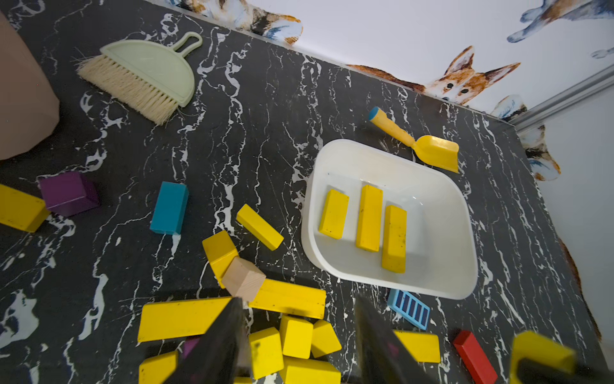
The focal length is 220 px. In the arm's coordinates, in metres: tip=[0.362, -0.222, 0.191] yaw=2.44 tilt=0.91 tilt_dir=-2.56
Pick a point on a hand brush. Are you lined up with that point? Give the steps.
Hand brush: pixel (142, 76)
Spot straight below the gripper: (248, 291)
Error right in the image ≈ -0.160 m
Error up in the image ≈ 0.246 m
Image right, in the arm's axes = (cos(yaw), sin(yaw)) = (cos(2.44), sin(2.44)) = (-0.764, 0.645)
Image up, in the arm's axes = (-sin(yaw), cos(yaw)) = (-0.645, -0.764)
Move = error right · image right + error up · image up = -0.160 · (-0.764, 0.645) + 0.246 · (-0.645, -0.764) = (-0.036, -0.291) m
New position = tip + move = (0.362, -0.222) + (-0.036, -0.291) = (0.326, -0.513) m
Distance to move = √((-0.036)² + (-0.291)²) = 0.293 m
Lined up (within 0.02 m)? 0.293 ≥ 0.02, so no
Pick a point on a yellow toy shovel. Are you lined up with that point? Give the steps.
Yellow toy shovel: pixel (429, 149)
Spot straight below the gripper: (248, 291)
Error right in the image ≈ 0.317 m
Error up in the image ≈ 0.227 m
Image right, in the arm's axes = (cos(yaw), sin(yaw)) = (cos(2.44), sin(2.44)) = (-0.764, 0.645)
Image up, in the arm's axes = (-sin(yaw), cos(yaw)) = (-0.645, -0.764)
Move = error right · image right + error up · image up = 0.317 · (-0.764, 0.645) + 0.227 · (-0.645, -0.764) = (-0.389, 0.031) m
New position = tip + move = (0.362, -0.222) + (-0.389, 0.031) = (-0.027, -0.191) m
Distance to move = √((-0.389)² + 0.031²) = 0.390 m
Lined up (within 0.02 m)? 0.390 ≥ 0.02, so no
